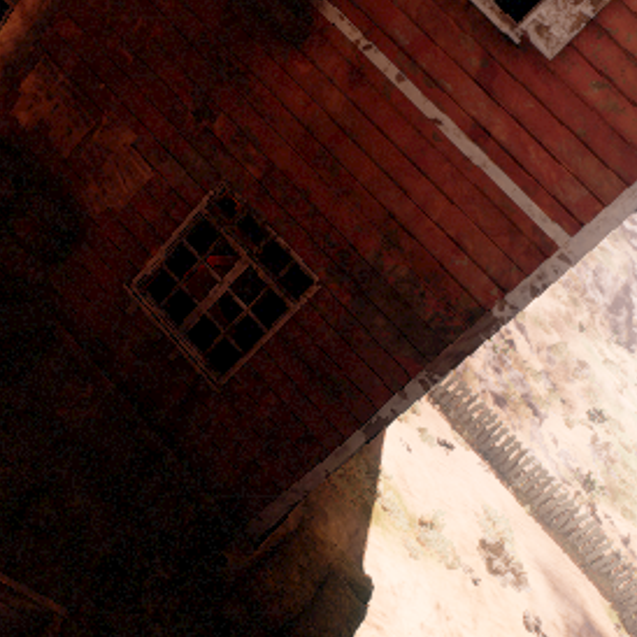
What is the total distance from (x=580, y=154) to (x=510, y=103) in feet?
2.27

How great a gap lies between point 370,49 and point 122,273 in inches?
124

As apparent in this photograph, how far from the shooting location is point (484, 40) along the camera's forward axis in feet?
21.1

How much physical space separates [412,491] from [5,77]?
1221 cm

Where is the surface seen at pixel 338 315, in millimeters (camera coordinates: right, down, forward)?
(152, -13, 6949)

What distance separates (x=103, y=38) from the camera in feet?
24.1

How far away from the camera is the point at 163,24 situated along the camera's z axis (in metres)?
7.15

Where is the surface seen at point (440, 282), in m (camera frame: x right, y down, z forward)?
(1.03, -0.29, 6.70)

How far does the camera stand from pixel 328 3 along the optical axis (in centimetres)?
674

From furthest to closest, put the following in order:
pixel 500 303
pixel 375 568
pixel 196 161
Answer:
1. pixel 375 568
2. pixel 196 161
3. pixel 500 303

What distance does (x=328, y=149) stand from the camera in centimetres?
684

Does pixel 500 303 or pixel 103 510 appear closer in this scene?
pixel 500 303

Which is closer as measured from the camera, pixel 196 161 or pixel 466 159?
pixel 466 159

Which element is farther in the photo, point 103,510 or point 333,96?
point 103,510

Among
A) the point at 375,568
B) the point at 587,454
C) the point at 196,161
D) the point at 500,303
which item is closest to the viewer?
the point at 500,303

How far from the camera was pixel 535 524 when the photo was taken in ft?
66.7

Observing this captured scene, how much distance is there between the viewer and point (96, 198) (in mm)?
7492

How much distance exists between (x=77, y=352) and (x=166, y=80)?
2863 mm

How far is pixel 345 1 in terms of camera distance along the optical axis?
22.0 feet

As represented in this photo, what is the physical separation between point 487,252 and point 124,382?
379 centimetres

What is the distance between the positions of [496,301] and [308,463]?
2295 millimetres

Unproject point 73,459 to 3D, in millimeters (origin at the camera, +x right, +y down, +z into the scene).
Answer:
(-2708, 1553, 7825)

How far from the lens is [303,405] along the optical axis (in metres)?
7.11
